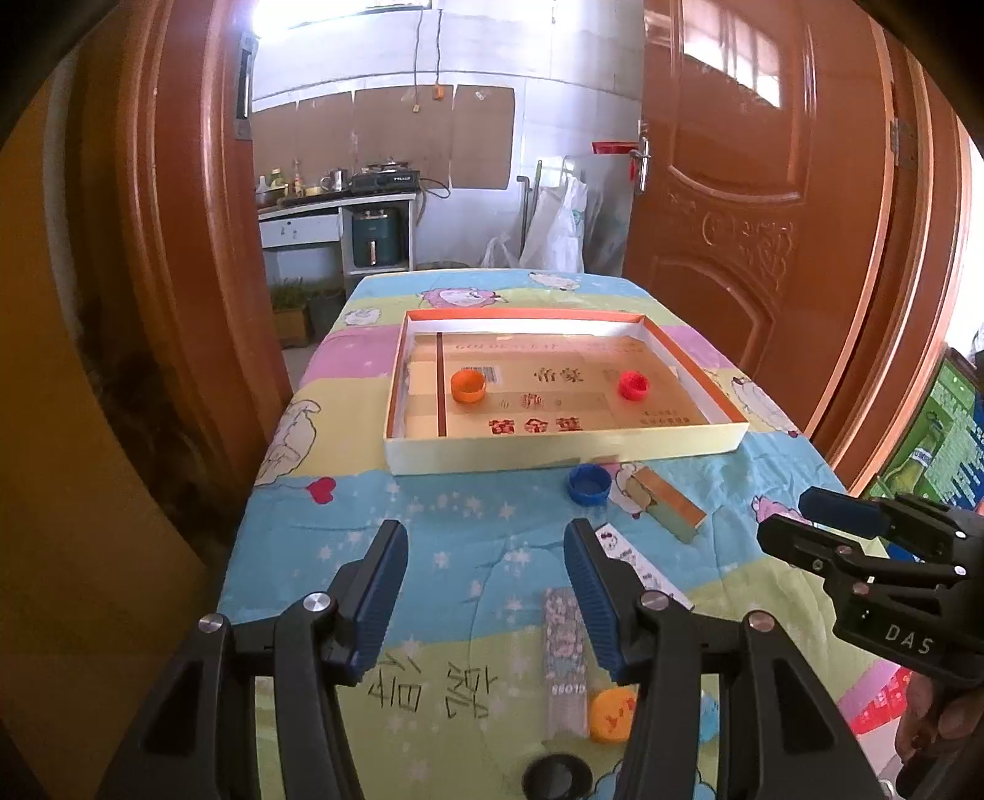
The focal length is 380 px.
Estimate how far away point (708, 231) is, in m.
0.709
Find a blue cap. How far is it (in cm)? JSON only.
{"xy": [589, 485], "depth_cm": 25.5}
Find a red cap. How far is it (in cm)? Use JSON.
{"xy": [634, 386], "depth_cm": 35.0}
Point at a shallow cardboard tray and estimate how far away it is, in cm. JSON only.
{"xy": [554, 459], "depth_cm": 26.6}
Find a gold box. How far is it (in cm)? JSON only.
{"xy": [668, 503], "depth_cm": 22.7}
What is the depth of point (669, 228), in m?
0.856
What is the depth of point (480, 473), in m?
0.264
